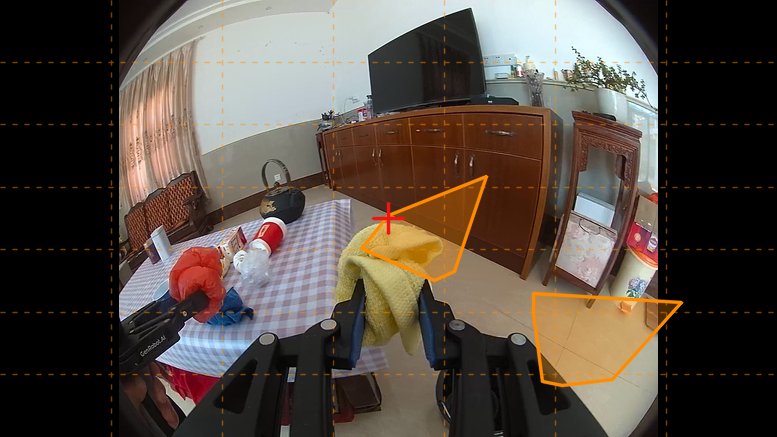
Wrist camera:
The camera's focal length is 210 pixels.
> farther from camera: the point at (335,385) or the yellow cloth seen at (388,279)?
The point at (335,385).
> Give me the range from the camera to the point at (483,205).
36.1 inches.
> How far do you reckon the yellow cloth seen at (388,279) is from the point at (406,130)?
48.0 inches.
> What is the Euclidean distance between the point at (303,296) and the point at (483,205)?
34.9 inches.
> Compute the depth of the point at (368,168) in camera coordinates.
65.0 inches.
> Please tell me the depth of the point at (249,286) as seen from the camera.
12.2 inches.
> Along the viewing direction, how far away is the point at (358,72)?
74.7 inches.
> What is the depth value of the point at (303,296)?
11.2 inches.
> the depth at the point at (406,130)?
44.7 inches.
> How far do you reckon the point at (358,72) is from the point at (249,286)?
100.4 inches.
